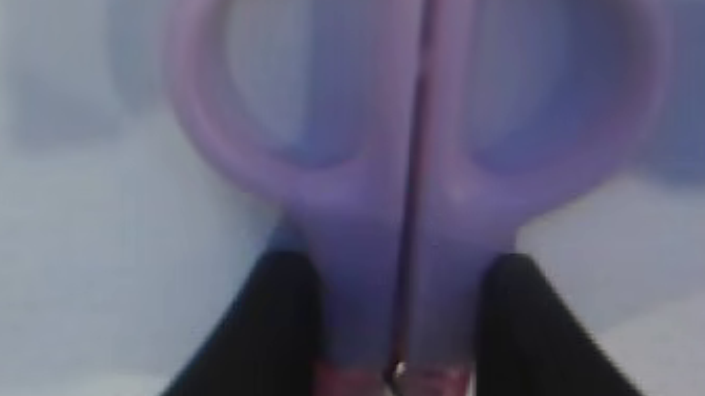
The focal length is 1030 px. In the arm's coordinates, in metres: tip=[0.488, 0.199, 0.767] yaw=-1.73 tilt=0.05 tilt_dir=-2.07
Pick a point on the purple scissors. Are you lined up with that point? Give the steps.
Purple scissors: pixel (408, 95)
Going straight down, the gripper lands at: (396, 330)
Offset right in the picture: about 0.000 m
Offset up in the picture: about 0.029 m
Picture right, in the arm's axes = (cos(yaw), sin(yaw)) = (cos(-1.73), sin(-1.73)) = (-0.159, -0.987)
Picture up, in the arm's axes = (-sin(yaw), cos(yaw)) = (0.987, -0.159)
Move = offset right * picture right + offset up * picture up = 0.000 * (-0.159, -0.987) + 0.029 * (0.987, -0.159) = (0.029, -0.005) m
New position = tip + move = (0.488, 0.199) + (0.029, -0.005) = (0.517, 0.194) m
Length of the move = sqrt(0.029^2 + (-0.005)^2) = 0.029 m
Lined up (within 0.02 m)? 0.029 >= 0.02, so no
